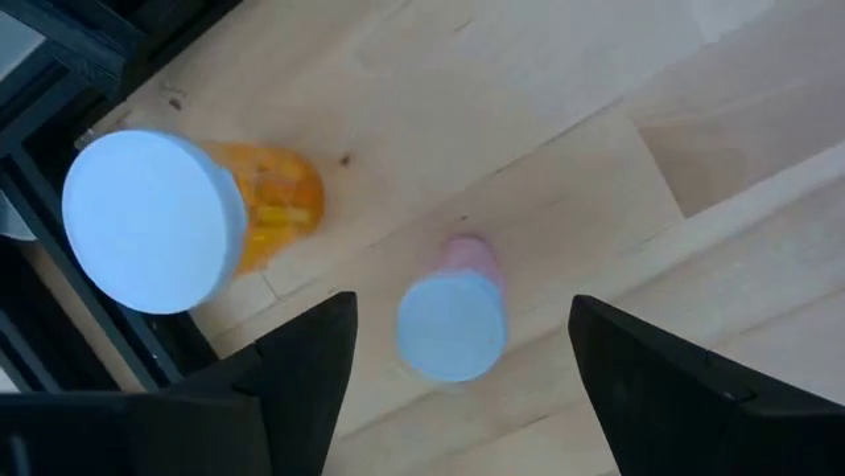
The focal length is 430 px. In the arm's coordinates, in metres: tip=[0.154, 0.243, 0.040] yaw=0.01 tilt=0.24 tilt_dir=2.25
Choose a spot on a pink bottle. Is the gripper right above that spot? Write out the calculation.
Pink bottle: pixel (452, 317)
Spot straight below the gripper: (465, 317)
Offset right in the picture: about -0.002 m
Offset up in the picture: about 0.003 m
Picture right, in the arm's axes = (cos(yaw), sin(yaw)) = (cos(0.01), sin(0.01)) = (1.000, 0.010)
Picture up, in the arm's axes = (-sin(yaw), cos(yaw)) = (-0.010, 1.000)
Move = offset right * picture right + offset up * picture up = -0.002 * (1.000, 0.010) + 0.003 * (-0.010, 1.000) = (-0.002, 0.003) m
New position = tip + move = (0.154, 0.243) + (-0.002, 0.003) = (0.152, 0.246) m
Length of the move = sqrt((-0.002)^2 + 0.003^2) = 0.004 m
Lined up (within 0.02 m)? 0.004 < 0.02, so yes
